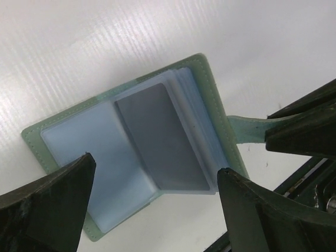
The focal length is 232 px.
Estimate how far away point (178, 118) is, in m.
0.154
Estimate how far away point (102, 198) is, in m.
0.190
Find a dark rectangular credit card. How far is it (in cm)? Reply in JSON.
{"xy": [159, 139], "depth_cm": 17.4}
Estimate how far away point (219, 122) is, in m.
0.147
